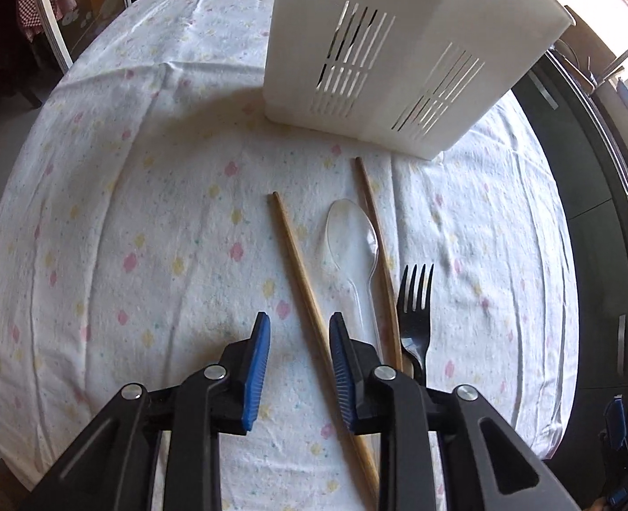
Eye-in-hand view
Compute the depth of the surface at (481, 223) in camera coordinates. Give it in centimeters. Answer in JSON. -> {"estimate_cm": 19.1}
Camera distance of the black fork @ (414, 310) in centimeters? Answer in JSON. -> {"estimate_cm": 15.5}
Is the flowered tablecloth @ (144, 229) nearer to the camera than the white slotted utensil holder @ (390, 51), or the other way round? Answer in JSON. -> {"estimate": "white slotted utensil holder"}
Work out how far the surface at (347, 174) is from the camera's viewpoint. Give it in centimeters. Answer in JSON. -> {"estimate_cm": 16.9}
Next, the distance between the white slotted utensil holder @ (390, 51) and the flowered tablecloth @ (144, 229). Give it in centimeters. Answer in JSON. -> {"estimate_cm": 16.0}
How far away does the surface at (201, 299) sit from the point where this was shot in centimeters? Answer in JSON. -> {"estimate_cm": 13.0}
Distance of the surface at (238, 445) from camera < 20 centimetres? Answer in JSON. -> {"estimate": true}
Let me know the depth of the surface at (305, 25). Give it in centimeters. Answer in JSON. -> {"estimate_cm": 9.6}
